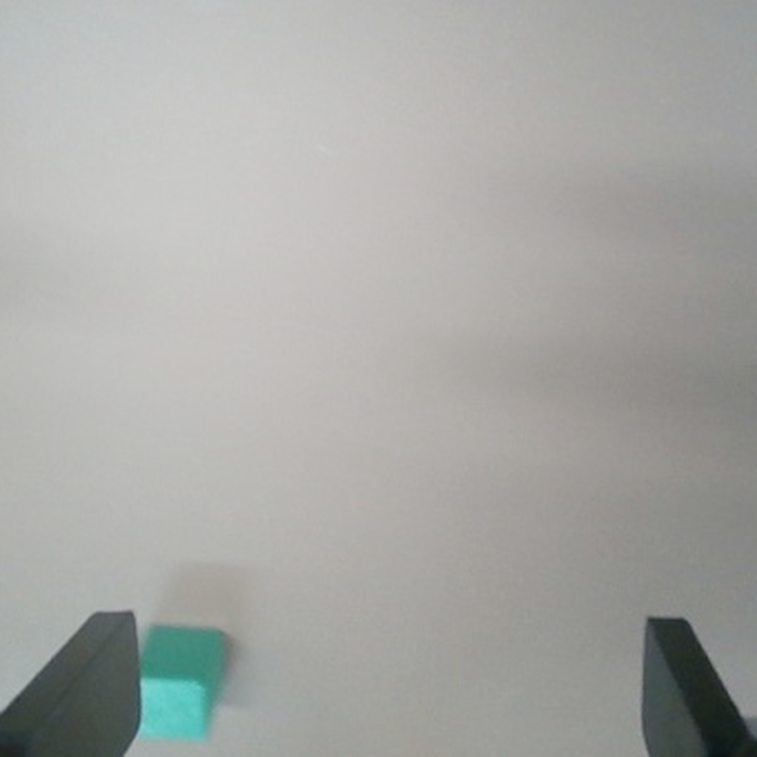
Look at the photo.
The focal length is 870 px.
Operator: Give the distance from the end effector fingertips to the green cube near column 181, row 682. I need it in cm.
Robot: 42cm
